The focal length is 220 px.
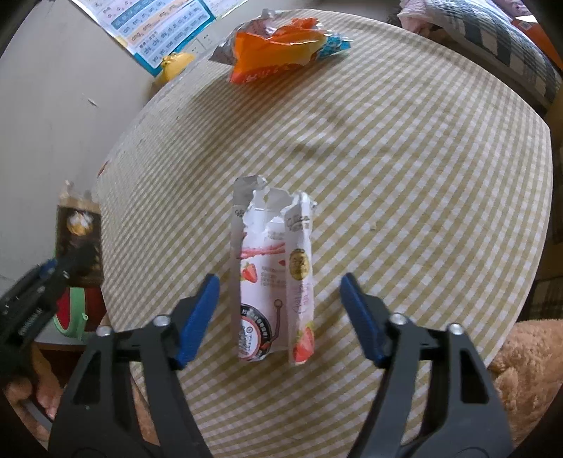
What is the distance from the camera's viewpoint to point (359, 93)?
6.13 inches

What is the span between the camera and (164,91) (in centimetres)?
29.9

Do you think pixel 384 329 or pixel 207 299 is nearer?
pixel 384 329

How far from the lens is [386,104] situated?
0.475 ft

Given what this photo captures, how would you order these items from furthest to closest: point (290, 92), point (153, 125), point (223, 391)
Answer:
point (153, 125) → point (290, 92) → point (223, 391)

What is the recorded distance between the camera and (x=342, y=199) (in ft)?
0.447

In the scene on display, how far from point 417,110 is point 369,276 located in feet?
0.448

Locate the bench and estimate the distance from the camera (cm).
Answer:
(422, 159), 12.3 cm

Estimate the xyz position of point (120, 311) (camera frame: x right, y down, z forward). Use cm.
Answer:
(-18.3, 10.4, 18.2)

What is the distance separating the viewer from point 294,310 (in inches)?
3.81

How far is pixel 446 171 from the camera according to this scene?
0.114 meters

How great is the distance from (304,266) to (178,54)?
774mm

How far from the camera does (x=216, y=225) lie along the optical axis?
0.542 feet

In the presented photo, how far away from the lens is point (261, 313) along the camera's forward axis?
0.106 metres

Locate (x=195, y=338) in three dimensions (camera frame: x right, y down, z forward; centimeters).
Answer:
(-3.6, 5.0, 7.8)

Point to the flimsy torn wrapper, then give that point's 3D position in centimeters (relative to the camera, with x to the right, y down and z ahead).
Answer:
(272, 278), at (-0.4, 3.0, 11.2)

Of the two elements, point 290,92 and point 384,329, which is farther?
point 290,92

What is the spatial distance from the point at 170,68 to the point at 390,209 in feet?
2.391

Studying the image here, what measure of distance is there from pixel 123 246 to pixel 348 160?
0.252m
